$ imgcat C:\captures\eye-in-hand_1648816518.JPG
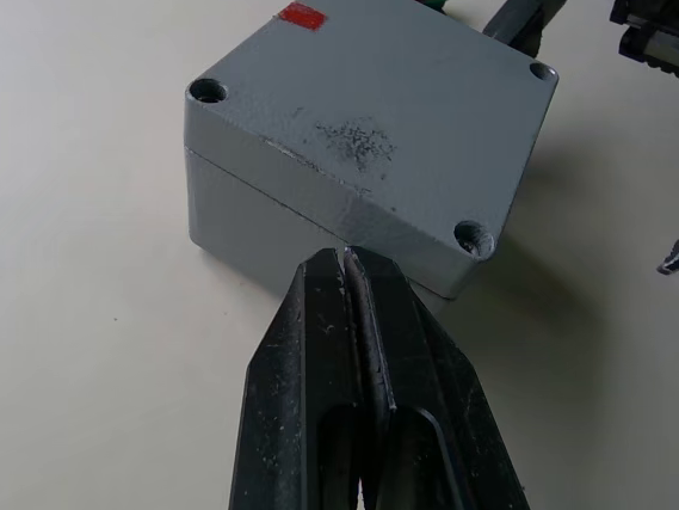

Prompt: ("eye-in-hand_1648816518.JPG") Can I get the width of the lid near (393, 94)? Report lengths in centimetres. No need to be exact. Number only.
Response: 7

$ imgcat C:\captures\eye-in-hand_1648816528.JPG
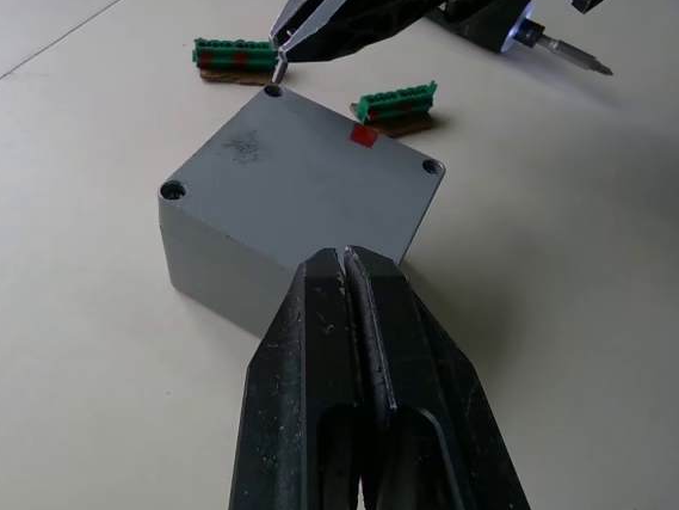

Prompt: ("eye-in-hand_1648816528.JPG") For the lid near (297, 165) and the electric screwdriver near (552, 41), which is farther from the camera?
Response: electric screwdriver

